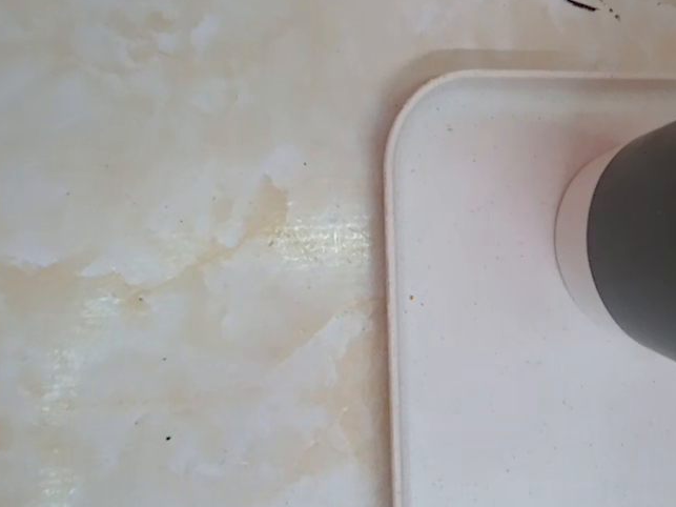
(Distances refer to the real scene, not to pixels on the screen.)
<question>Now find how far the spot at pixel column 86, row 266 is from the spot at pixel column 210, row 175.</question>
<answer>It comes to 50 millimetres.</answer>
<question>the depth at the spot at pixel column 305, row 73?</question>
<answer>259 millimetres.</answer>
<question>i need the depth for the spot at pixel column 156, row 384</question>
<answer>Close to 254 millimetres.</answer>
<question>What distance separates the spot at pixel column 165, row 101 from the camera?</question>
<answer>251 millimetres or so.</answer>
<question>How far into the scene is the spot at pixel column 86, row 266, counting from the camera?</question>
<answer>249 millimetres or so.</answer>
<question>Say the depth of the spot at pixel column 304, row 16.</question>
<answer>Roughly 258 millimetres.</answer>
